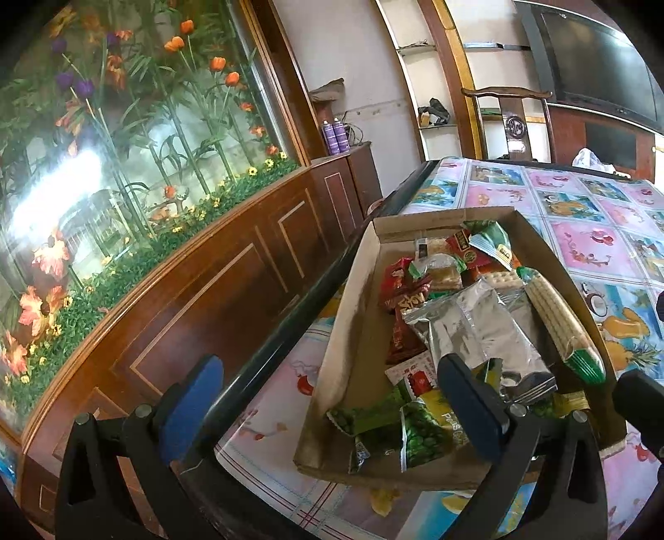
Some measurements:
Question: camera to the green pea packet @ column 423, row 432 distance pls
A. 30.0 cm B. 17.7 cm C. 10.5 cm D. 50.7 cm
Answer: C

Question: camera to the point at column 494, row 140 distance pls
A. 115.0 cm B. 247.3 cm C. 531.7 cm
Answer: A

Question: camera to the point at column 316, row 338 distance pls
A. 5.7 cm B. 50.4 cm C. 11.7 cm D. 24.3 cm
Answer: D

Question: camera to the point at column 263, row 222 distance pls
A. 105.9 cm B. 49.4 cm C. 226.9 cm
Answer: A

Question: camera to the point at column 437, row 327 distance pls
A. 8.5 cm B. 28.9 cm C. 4.6 cm D. 15.7 cm
Answer: D

Question: camera to the point at column 318, row 342 distance pls
A. 39.9 cm B. 23.6 cm
Answer: B

Question: Please tell me the depth of the point at column 283, row 377 as seen from the camera.
A. 45.7 cm B. 21.4 cm C. 97.6 cm
Answer: B

